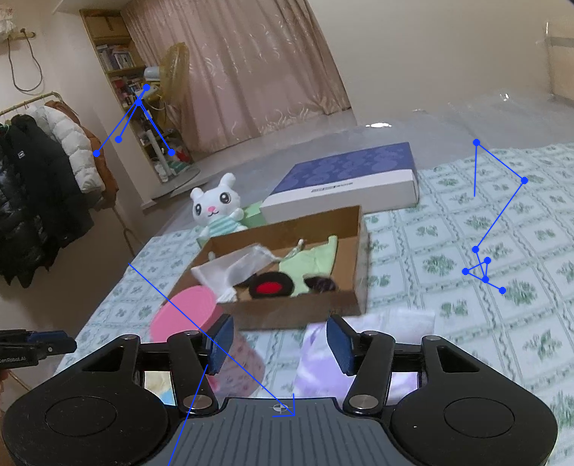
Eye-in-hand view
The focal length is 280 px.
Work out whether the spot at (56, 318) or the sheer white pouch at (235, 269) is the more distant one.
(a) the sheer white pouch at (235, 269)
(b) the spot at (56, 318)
(b) the spot at (56, 318)
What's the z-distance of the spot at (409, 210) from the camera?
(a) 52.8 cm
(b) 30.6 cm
(a) 52.8 cm
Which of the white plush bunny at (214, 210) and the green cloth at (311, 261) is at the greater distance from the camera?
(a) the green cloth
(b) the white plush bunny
(b) the white plush bunny
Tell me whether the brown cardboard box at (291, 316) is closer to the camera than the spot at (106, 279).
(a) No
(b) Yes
(b) Yes
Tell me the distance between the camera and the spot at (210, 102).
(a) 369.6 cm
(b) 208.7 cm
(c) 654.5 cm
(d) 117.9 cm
(b) 208.7 cm
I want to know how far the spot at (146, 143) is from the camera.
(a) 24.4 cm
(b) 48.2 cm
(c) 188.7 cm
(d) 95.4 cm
(c) 188.7 cm
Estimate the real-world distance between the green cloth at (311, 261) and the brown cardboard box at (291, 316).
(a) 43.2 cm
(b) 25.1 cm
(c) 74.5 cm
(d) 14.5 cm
(d) 14.5 cm
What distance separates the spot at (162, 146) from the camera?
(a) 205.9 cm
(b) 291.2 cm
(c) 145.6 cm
(a) 205.9 cm
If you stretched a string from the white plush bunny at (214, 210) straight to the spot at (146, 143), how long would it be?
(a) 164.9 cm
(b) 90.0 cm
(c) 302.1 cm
(a) 164.9 cm
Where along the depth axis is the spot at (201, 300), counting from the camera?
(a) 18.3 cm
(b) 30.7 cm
(b) 30.7 cm
